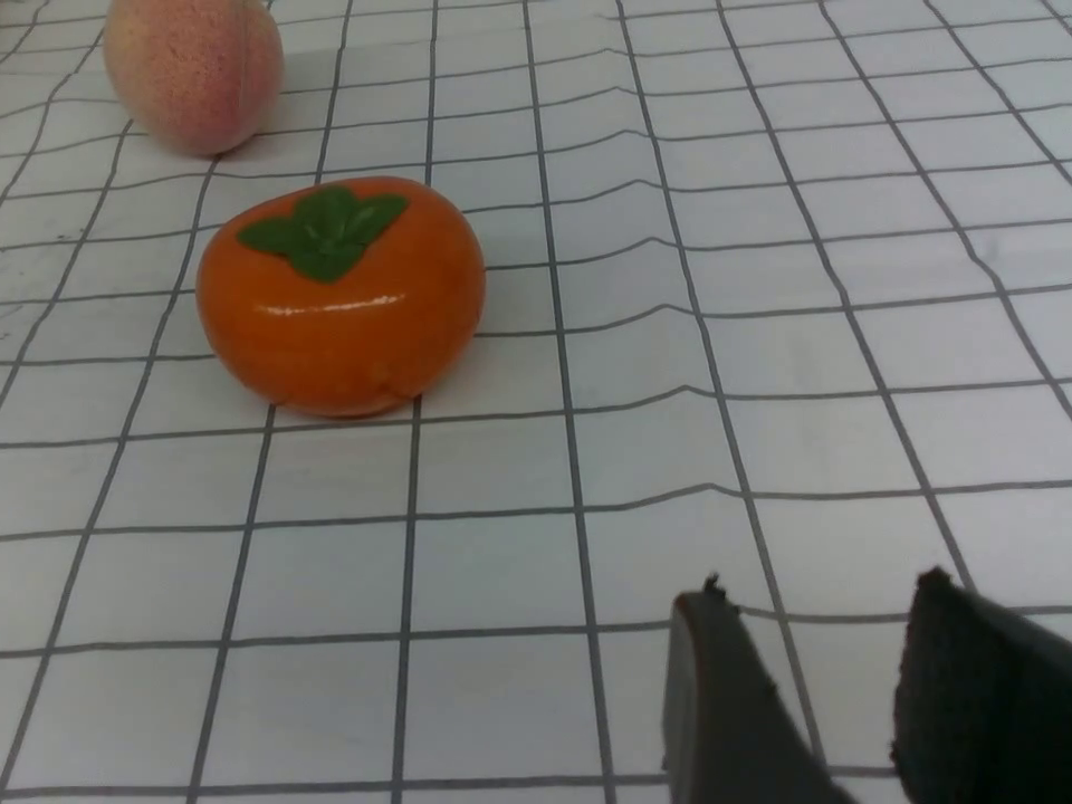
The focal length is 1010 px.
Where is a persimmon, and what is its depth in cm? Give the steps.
Pixel: (343, 269)
Edge pixels: (209, 341), (483, 258)
Span in the image = √((483 - 209)² + (341 - 258)²) = 286 px
Real span ≈ 8.5 cm
Distance = focal length · real span / span in the image = 1010 · 8.5 / 286 = 30.0 cm
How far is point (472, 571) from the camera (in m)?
0.272
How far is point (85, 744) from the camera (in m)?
0.249
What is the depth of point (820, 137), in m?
0.404
